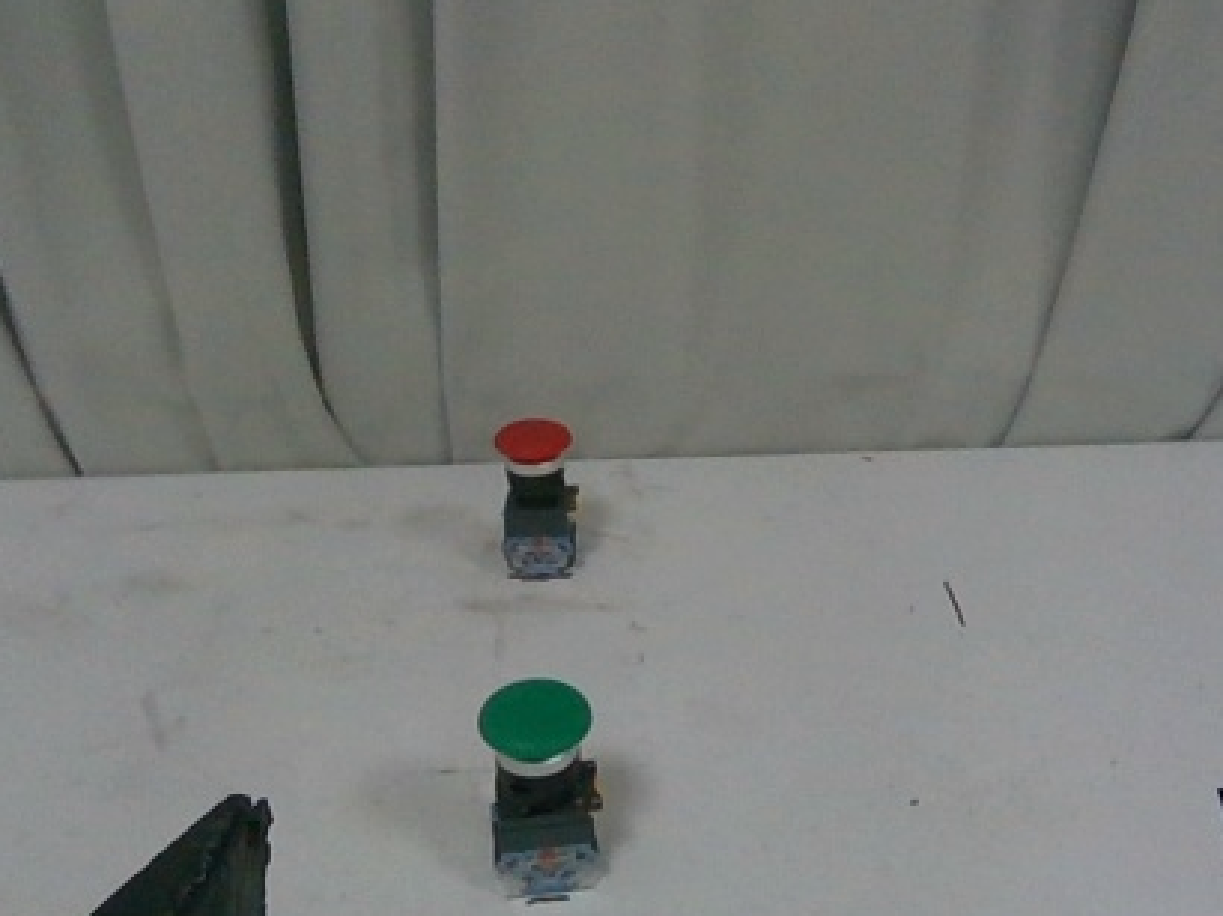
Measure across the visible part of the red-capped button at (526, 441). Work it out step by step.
Actual size ~ 3.7 cm
Edge pixels: (496, 441), (571, 441)
Size in pixels = 571 - 496 = 75 px
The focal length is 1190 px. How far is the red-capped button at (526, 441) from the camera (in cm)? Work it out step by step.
Distance = focal length * actual size / size in pixels = 1190 * 3.7 / 75 = 58.7 cm
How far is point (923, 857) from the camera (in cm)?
44.7
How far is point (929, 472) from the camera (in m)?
0.705
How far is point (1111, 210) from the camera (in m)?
0.618
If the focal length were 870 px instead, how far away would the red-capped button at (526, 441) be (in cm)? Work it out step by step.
Distance = focal length * actual size / size in pixels = 870 * 3.7 / 75 = 42.9 cm
